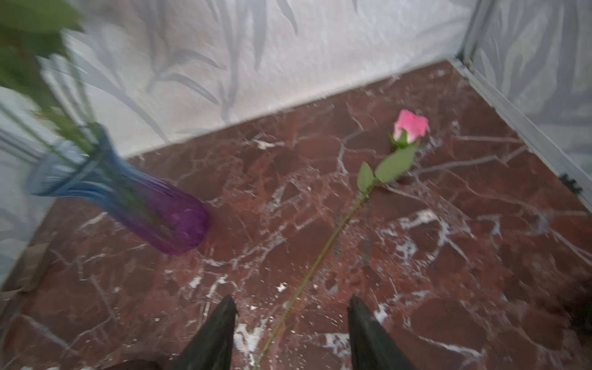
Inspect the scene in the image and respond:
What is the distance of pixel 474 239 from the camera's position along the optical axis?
278 mm

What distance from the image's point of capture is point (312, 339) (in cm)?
27.2

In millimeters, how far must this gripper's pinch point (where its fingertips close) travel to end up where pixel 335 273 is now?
232

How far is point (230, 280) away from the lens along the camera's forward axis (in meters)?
0.34

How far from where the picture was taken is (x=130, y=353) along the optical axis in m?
0.33

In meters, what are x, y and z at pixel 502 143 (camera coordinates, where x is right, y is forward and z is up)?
(0.344, 0.333, 0.065)

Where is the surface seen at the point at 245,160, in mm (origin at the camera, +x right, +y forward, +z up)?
(-98, 479, 55)

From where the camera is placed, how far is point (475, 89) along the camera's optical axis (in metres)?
0.40

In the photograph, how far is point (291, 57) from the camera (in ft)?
1.59

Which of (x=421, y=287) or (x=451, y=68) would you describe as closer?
(x=421, y=287)

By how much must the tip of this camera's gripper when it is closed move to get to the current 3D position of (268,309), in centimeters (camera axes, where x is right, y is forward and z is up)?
(-2.8, 21.1, -11.9)

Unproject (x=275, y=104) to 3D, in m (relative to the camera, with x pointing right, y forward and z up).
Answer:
(-0.033, 0.556, 0.204)

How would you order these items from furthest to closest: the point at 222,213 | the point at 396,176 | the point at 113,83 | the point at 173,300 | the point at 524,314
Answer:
the point at 113,83 > the point at 222,213 > the point at 173,300 > the point at 396,176 > the point at 524,314

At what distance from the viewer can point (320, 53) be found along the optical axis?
48.0cm

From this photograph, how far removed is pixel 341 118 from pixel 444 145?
19.6 cm

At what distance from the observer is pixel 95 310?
0.39m

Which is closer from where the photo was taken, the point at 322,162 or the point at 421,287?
the point at 421,287

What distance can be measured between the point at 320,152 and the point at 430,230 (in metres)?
0.23

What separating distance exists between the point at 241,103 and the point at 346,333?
1.723ft

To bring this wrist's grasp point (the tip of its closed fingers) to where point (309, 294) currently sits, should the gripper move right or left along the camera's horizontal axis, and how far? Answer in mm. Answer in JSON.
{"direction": "right", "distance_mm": 32}

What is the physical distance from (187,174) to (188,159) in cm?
5.0

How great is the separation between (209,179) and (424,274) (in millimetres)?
434

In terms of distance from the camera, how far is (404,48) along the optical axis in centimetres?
48.2

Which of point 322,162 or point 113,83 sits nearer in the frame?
point 322,162

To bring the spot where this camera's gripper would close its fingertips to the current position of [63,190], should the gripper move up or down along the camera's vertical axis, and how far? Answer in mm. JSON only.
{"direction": "up", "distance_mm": 47}

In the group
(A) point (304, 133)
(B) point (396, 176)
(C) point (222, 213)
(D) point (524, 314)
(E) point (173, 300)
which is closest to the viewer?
(D) point (524, 314)

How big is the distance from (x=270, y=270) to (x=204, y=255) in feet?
0.44
